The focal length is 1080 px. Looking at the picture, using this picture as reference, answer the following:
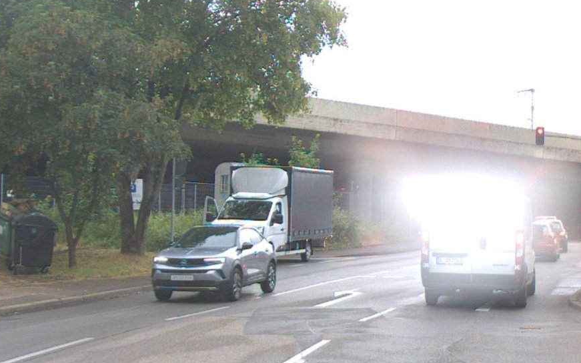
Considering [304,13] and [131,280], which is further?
[304,13]

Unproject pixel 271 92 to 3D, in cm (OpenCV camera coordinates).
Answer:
(-58, -267, 3425)

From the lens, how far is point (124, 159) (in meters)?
25.8

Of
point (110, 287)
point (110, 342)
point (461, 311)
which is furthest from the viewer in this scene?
point (110, 287)

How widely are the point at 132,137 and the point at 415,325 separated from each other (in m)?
10.9

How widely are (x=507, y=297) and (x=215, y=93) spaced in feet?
55.6

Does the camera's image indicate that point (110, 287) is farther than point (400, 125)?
No

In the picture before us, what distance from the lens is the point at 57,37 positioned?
26.6m

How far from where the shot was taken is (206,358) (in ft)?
42.1

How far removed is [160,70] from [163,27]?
1.16 meters

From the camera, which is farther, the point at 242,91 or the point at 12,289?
the point at 242,91

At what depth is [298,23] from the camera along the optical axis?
3378 cm

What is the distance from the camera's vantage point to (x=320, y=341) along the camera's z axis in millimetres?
14960

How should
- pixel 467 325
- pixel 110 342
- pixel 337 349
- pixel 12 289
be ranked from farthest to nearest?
1. pixel 12 289
2. pixel 467 325
3. pixel 110 342
4. pixel 337 349

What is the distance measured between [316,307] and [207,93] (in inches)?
613

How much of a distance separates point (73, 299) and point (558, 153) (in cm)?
5462

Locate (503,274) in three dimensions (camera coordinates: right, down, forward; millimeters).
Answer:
(4048, 1679, 20172)

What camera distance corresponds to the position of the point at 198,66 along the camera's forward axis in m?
32.1

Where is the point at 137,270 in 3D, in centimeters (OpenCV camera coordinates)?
(-424, 237, 3035)

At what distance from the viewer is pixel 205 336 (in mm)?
15467

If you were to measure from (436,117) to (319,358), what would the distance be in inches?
2120

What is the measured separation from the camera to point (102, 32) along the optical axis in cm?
2768

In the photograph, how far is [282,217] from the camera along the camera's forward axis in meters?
36.1
